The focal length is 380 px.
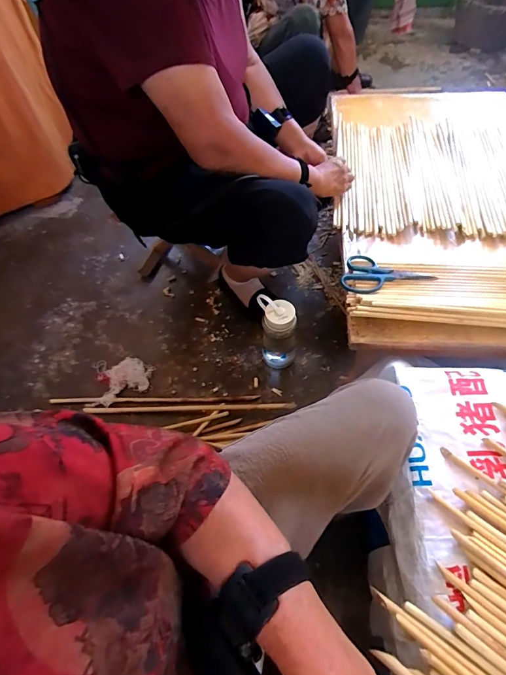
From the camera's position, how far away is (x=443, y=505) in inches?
17.86

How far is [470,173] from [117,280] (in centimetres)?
96.5

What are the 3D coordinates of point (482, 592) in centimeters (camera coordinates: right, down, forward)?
(24.9, 27.6, 39.6)

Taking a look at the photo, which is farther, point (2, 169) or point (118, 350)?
point (2, 169)

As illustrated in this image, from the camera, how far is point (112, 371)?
916 mm

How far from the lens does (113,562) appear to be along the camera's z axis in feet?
0.737

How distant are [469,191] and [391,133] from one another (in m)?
0.281

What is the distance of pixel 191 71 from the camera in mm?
555

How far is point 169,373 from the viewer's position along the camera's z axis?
921 mm

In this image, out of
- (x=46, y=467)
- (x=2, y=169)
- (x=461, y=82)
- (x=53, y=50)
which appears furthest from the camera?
(x=461, y=82)

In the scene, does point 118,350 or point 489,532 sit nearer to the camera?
point 489,532

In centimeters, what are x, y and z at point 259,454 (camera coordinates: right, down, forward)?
(0.9, 13.5, 43.6)

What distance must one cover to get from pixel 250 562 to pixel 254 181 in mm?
573

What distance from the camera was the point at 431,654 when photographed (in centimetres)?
37.2

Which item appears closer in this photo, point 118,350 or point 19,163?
point 118,350

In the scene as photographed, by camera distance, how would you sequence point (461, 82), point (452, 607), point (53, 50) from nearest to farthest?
point (452, 607)
point (53, 50)
point (461, 82)

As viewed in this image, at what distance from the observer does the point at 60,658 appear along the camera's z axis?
0.187 m

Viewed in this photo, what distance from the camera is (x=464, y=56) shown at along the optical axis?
1.580m

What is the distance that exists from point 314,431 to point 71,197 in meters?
1.268

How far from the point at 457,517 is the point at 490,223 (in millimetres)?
616

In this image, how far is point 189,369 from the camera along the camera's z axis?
926mm

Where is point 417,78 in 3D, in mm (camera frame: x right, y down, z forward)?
(700, -1098, 1528)

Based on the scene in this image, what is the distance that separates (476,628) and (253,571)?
11.64 inches
